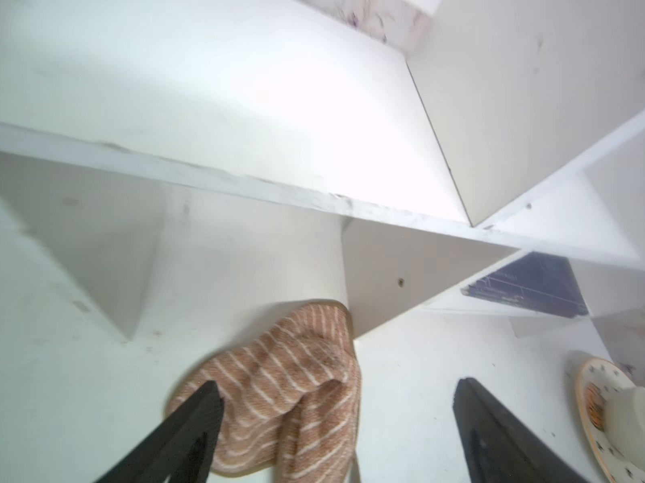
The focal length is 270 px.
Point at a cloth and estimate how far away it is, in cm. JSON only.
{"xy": [293, 397], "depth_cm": 24.0}
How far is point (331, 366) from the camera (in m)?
0.25
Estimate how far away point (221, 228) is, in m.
0.35
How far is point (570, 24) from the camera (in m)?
0.11
